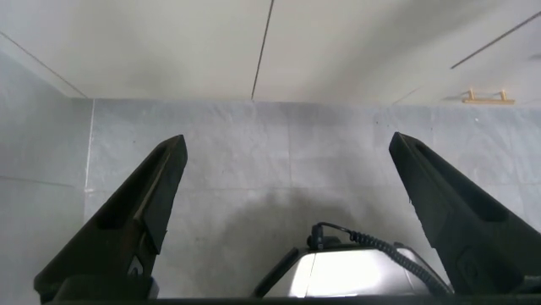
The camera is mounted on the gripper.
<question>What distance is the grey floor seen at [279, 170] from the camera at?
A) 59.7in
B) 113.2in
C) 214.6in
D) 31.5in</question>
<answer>D)</answer>
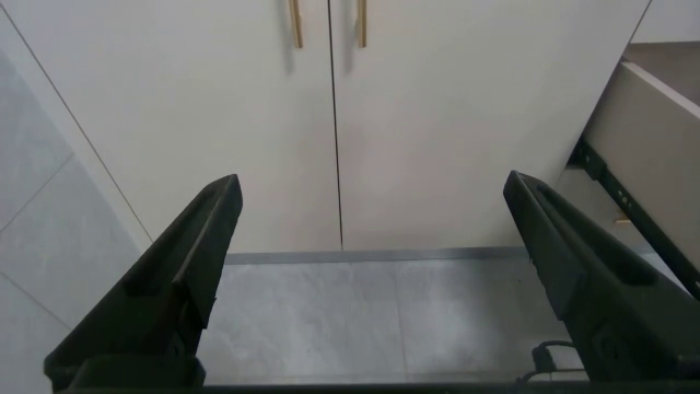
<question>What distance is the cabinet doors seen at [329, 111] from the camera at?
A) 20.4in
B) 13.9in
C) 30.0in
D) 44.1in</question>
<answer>A)</answer>
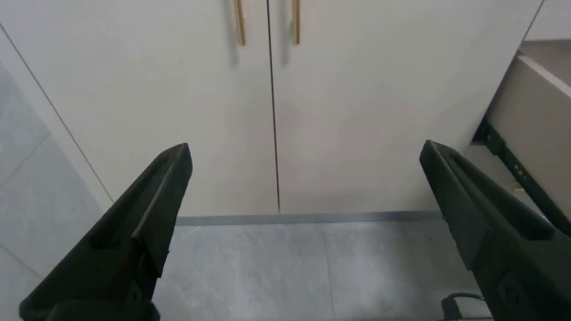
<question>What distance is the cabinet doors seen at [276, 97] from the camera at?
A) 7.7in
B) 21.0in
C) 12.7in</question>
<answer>B)</answer>
